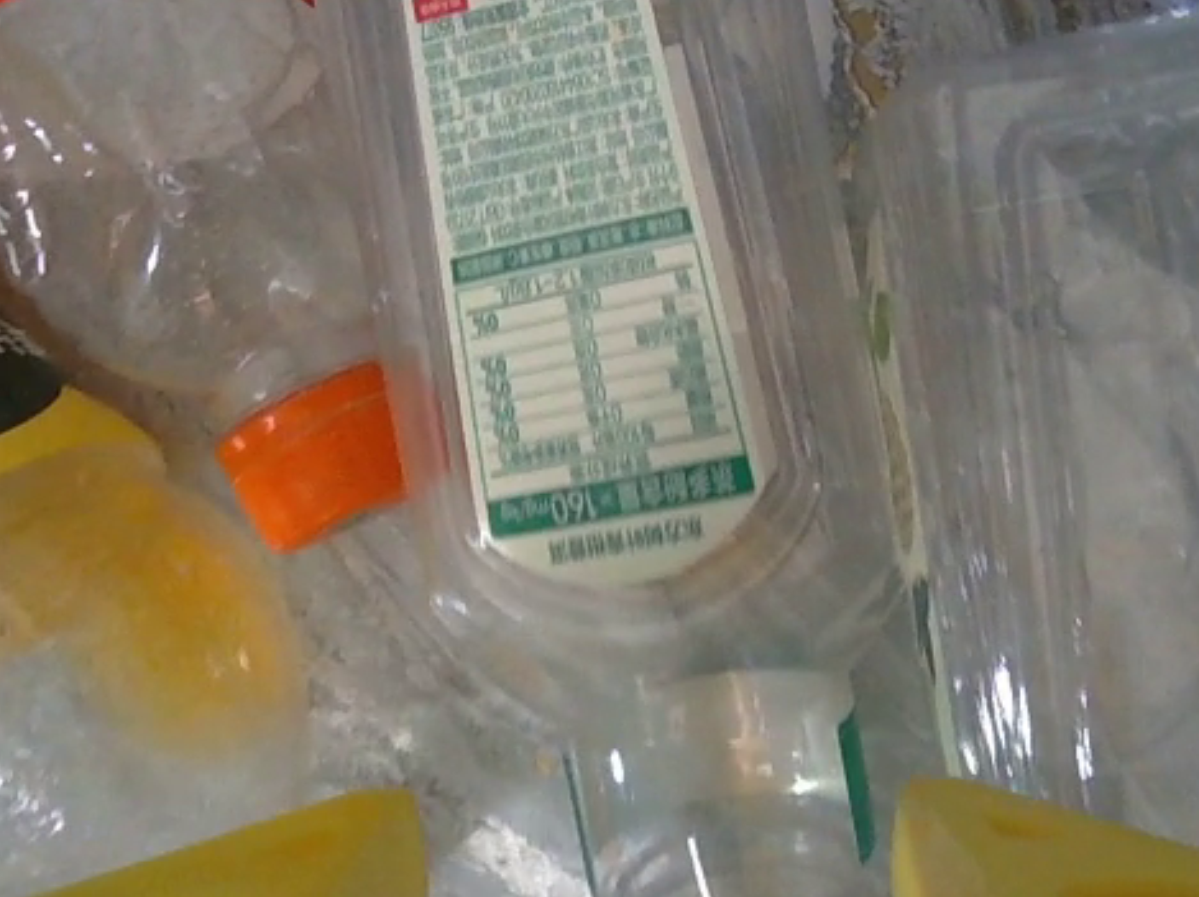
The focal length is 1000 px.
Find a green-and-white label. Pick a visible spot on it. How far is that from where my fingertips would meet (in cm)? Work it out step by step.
Where the fingertips would meet: at (659, 831), depth ≈ 9.3 cm
Green-and-white label: at (602, 348), depth ≈ 10.6 cm
Ahead = object depth − fingertip depth = 10.6 − 9.3 = 1.3 cm
Right of the fingertips ≈ -0.6 cm
Down from the fingertips ≈ -4.6 cm
Total distance = √(ahead² + right² + down²) = √(1.3² + (-0.6)² + (-4.6)²) = 4.8 cm
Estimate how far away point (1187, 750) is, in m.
0.156
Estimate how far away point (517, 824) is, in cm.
17.0
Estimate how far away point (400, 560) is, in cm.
17.2
